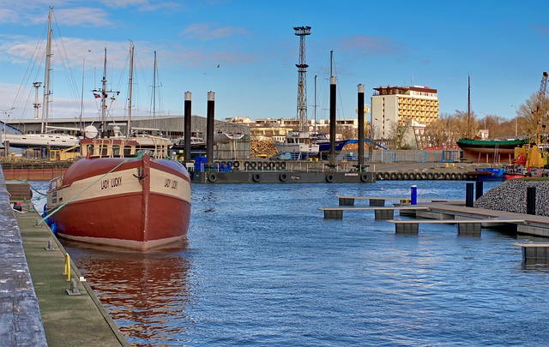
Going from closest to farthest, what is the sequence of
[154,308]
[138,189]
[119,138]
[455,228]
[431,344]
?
[431,344] < [154,308] < [138,189] < [119,138] < [455,228]

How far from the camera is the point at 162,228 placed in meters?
27.8

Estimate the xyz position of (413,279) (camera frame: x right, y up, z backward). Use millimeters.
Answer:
(4382, -3344, -22188)

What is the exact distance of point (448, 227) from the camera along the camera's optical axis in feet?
128

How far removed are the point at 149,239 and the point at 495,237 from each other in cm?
1634

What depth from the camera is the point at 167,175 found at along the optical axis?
2722 centimetres

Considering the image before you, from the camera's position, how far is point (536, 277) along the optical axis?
22719 millimetres

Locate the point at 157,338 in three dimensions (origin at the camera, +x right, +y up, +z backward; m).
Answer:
(-2.49, -3.53, -15.04)

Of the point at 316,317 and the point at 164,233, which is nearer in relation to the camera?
the point at 316,317

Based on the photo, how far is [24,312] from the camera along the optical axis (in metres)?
9.90

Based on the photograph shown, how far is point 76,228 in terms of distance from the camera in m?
28.5

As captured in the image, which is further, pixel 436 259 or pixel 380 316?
pixel 436 259

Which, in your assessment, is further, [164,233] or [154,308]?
[164,233]

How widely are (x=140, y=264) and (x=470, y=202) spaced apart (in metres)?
23.3

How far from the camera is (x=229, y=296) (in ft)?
64.5

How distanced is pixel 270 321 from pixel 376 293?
442 cm

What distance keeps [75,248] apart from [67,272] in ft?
41.1

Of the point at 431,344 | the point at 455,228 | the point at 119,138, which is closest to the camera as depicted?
the point at 431,344

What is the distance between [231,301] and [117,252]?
9.05m

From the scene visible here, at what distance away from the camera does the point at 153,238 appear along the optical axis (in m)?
27.4

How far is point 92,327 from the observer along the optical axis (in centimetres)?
1161

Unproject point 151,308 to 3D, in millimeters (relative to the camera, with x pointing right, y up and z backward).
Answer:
(-3104, -3417, -17797)

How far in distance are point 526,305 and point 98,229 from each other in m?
16.2
